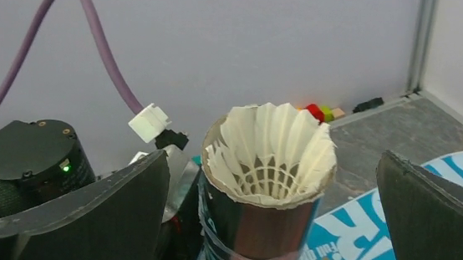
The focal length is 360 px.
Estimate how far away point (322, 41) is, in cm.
75.4
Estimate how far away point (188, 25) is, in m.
0.631
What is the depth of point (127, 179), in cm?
10.8
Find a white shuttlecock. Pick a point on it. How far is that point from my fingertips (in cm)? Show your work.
Where the fingertips would meet: pixel (272, 156), depth ≈ 15.0 cm
White shuttlecock: pixel (272, 160), depth ≈ 20.0 cm
Ahead = object depth − fingertip depth = 20.0 − 15.0 = 5.0 cm
Right of the fingertips ≈ -0.1 cm
Down from the fingertips ≈ 0.8 cm
Total distance = √(ahead² + right² + down²) = √(5.0² + (-0.1)² + 0.8²) = 5.1 cm
